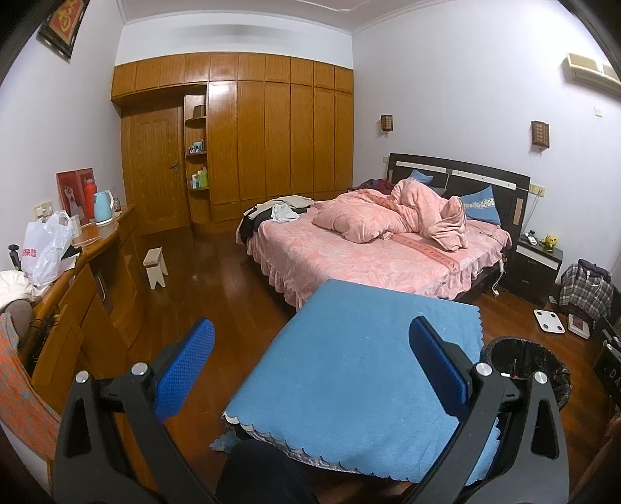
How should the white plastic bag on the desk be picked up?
Grip it gently by the gathered top or handles and lift slowly so it doesn't tear or spill.
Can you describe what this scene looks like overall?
This is a bedroom with a dark wooden floor, pale walls and a wall of wooden cupboards. An unmade bed with pink bedding stands against the wall, and a wooden desk with various items runs along the left side. A surface draped in blue fabric is in the foreground.
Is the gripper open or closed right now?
It is open.
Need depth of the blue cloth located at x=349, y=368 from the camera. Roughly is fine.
0.5 metres.
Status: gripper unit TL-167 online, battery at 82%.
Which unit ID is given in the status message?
The unit ID is TL-167.
